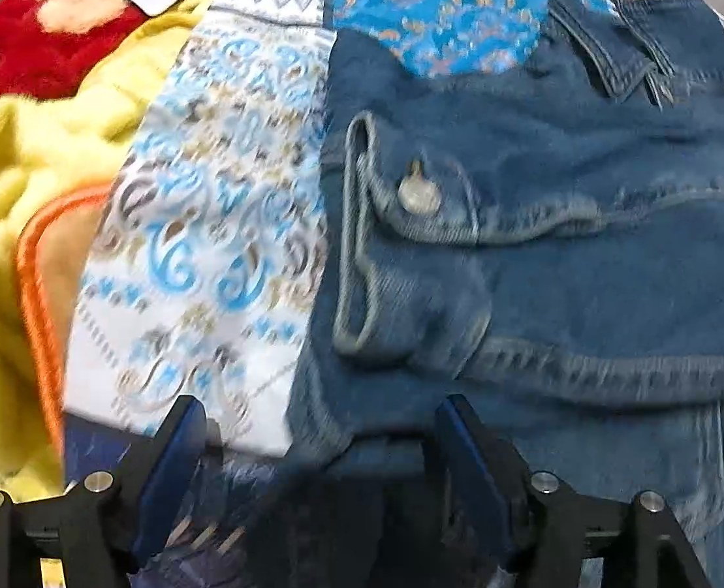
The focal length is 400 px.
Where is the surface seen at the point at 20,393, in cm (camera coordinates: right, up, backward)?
(-12.3, -3.6, -10.3)

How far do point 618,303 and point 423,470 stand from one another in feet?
0.33

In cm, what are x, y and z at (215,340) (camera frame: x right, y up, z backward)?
(-5.4, -1.7, -14.0)

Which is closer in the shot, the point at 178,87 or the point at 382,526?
the point at 382,526

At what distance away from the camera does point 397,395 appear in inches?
4.98

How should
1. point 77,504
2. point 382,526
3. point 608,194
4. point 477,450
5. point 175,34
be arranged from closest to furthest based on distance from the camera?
point 77,504 < point 477,450 < point 382,526 < point 608,194 < point 175,34

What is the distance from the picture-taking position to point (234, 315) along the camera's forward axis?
147mm

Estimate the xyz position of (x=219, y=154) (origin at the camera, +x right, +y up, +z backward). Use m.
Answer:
(-0.058, 0.058, -0.152)

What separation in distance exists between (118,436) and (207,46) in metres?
0.19

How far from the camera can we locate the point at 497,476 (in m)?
0.08

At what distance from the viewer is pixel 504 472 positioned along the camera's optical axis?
0.08m

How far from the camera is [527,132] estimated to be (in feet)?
0.66

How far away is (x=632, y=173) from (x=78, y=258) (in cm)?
25.9

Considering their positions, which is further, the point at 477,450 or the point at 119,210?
the point at 119,210

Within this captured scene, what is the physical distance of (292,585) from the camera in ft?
0.36

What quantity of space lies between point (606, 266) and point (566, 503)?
0.12m

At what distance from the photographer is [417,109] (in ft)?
0.66

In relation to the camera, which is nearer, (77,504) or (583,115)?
(77,504)

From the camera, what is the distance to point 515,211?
171 millimetres

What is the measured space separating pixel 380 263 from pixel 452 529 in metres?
0.09

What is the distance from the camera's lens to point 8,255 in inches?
3.96

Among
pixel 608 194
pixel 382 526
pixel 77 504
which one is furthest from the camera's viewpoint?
pixel 608 194

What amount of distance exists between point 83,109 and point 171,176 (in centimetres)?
7.7
